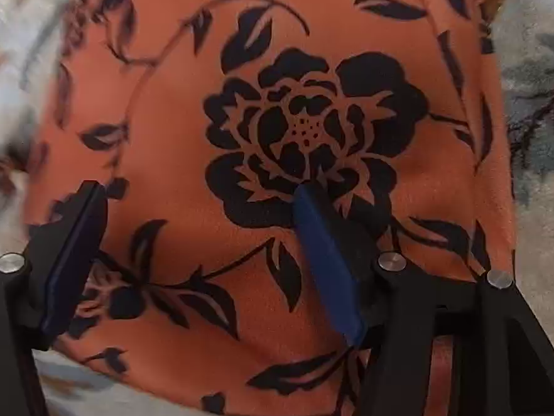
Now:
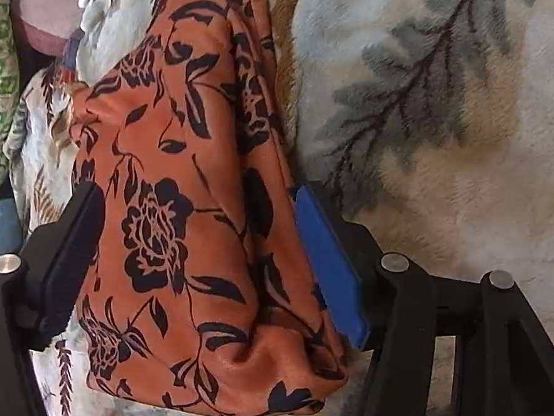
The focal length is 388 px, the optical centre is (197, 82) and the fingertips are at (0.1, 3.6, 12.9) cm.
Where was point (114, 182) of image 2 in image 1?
[195, 28]
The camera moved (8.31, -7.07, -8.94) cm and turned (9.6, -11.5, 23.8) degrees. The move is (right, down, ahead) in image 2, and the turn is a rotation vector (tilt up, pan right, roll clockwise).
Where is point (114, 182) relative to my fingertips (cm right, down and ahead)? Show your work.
Same point in image 1: (195, 28)
Lens distortion: small
Without the rotation = (195, 28) rotated by (-9.6, 11.5, -23.8) degrees = (263, 81)
Disparity in x = 263 − 114 = 149 px
Pixels from centre = 263 − 197 = 66 px
Depth = (focal length × move right − pixels from centre × move ahead) ÷ disparity = (388 × 8.31 − 66 × (-8.94)) ÷ 149 = (3224.28 − (-590.04)) ÷ 149 = 3814.32 ÷ 149 = 25.6 cm
Right of the camera ≈ -5.7 cm
Down from the camera ≈ 6.8 cm
From the fingertips = (right, down, depth) − fingertips = (-5.7, 6.8, 25.6) − (0.1, 3.6, 12.9) = (-5.8, 3.2, 12.7) cm
Between the fingers? no
